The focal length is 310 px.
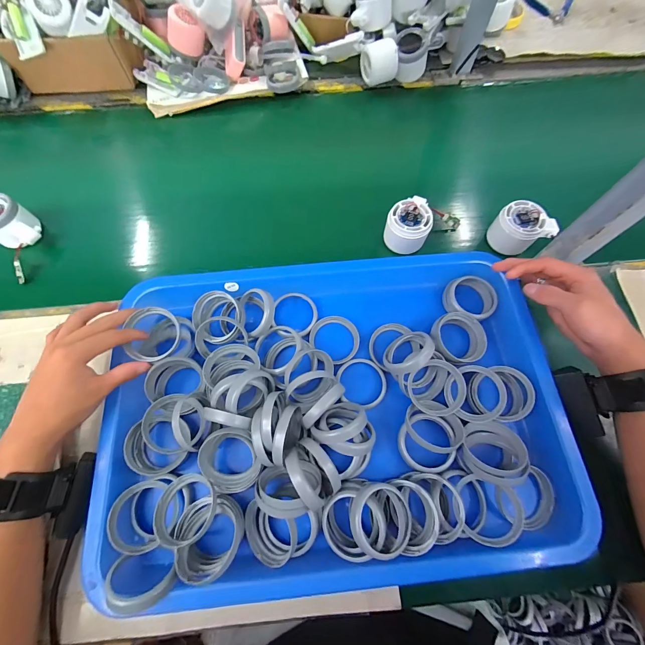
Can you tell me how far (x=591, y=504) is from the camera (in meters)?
0.29

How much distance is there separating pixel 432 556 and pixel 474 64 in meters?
0.78

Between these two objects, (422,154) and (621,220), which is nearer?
(621,220)

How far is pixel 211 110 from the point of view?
1.927 ft

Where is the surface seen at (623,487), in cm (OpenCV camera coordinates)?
(30.3, 16.6, 31.4)

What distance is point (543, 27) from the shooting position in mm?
639

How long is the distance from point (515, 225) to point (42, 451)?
1.867ft

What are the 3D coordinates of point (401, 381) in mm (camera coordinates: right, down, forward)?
(87, 65, 342)

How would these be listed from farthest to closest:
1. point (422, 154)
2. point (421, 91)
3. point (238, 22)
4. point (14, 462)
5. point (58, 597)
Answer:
1. point (422, 154)
2. point (421, 91)
3. point (238, 22)
4. point (58, 597)
5. point (14, 462)

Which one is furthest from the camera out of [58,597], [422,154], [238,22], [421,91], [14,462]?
[422,154]

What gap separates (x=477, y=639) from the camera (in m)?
0.38

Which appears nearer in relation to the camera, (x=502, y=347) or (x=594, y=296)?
(x=594, y=296)

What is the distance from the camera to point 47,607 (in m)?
0.29

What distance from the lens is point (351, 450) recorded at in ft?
0.99

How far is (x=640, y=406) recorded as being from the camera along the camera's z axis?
0.941 ft

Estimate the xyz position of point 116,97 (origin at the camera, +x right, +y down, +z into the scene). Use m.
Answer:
(-0.376, -0.411, 0.569)

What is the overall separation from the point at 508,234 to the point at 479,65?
405 millimetres

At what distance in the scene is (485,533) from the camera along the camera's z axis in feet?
0.99

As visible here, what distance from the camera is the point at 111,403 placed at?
32.5 cm

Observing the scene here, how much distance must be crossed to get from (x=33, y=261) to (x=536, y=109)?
0.86m

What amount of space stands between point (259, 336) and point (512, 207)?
37.5cm

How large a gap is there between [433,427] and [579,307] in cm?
18.4

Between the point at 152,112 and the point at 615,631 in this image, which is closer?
the point at 152,112
